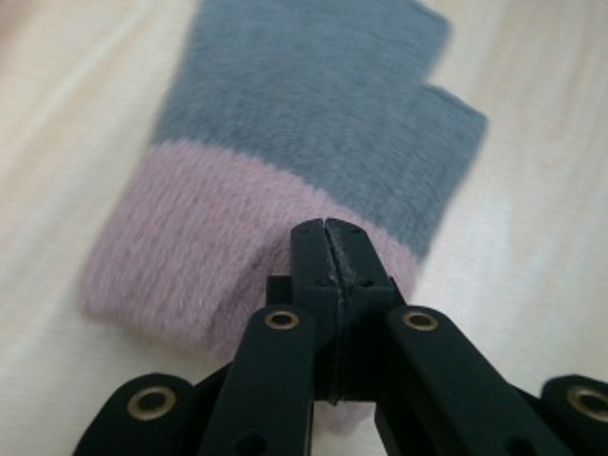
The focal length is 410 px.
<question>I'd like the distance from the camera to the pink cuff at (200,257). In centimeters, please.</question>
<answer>Its depth is about 9.8 centimeters.</answer>
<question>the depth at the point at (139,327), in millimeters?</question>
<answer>Depth: 98 millimeters.</answer>
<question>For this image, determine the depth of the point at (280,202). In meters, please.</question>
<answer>The depth is 0.115 meters.</answer>
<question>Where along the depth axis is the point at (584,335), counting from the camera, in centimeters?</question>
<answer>It's roughly 13.3 centimeters from the lens.</answer>
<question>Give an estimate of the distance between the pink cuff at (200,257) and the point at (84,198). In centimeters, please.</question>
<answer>Straight line: 5.1 centimeters.</answer>
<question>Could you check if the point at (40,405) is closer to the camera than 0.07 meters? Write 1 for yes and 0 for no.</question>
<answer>0</answer>
